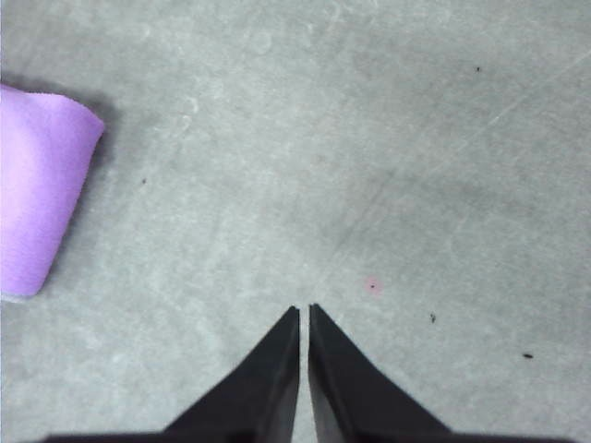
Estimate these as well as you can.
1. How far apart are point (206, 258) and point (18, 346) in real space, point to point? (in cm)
13.2
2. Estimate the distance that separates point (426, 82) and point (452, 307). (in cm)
13.5
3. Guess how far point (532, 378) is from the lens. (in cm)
22.7
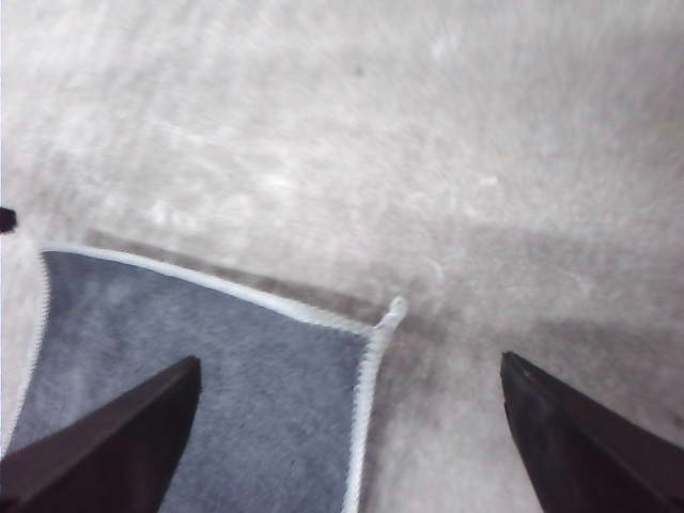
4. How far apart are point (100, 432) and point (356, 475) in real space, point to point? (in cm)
10.0
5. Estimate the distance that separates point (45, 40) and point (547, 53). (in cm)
47.3
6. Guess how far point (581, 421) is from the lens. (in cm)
8.9
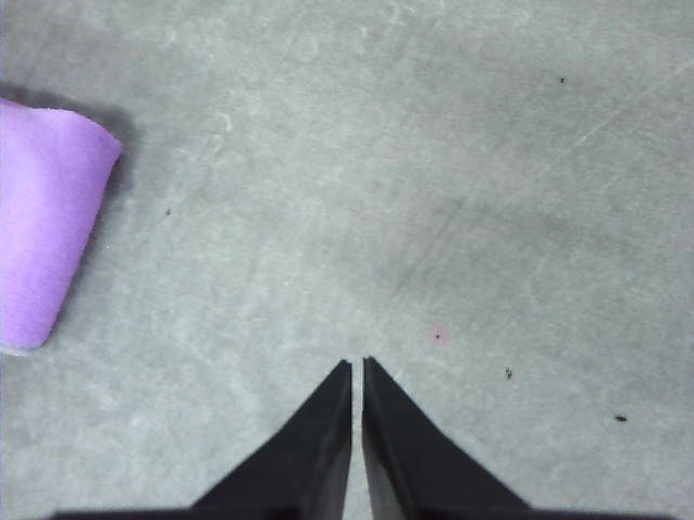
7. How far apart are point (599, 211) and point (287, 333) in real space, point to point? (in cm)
16.6
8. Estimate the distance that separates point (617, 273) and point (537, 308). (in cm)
4.1
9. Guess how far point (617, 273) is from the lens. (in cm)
23.5
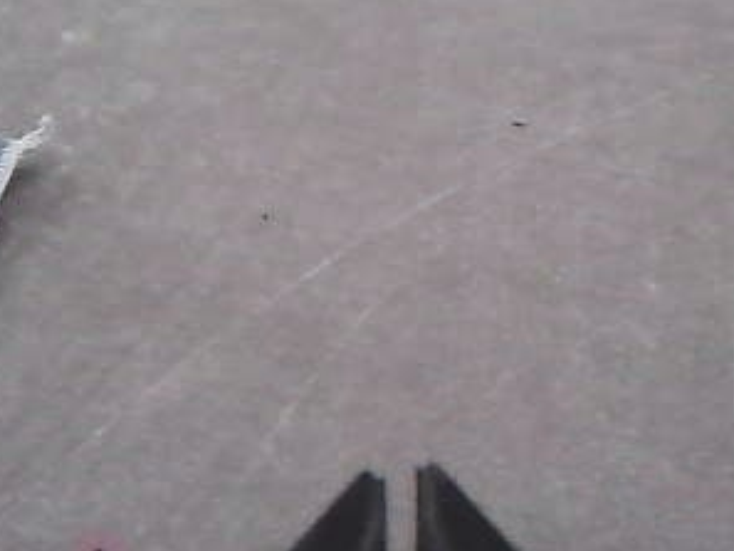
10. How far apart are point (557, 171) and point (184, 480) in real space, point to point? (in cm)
20.9
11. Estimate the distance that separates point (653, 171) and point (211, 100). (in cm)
17.5
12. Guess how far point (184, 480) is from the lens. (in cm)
27.5
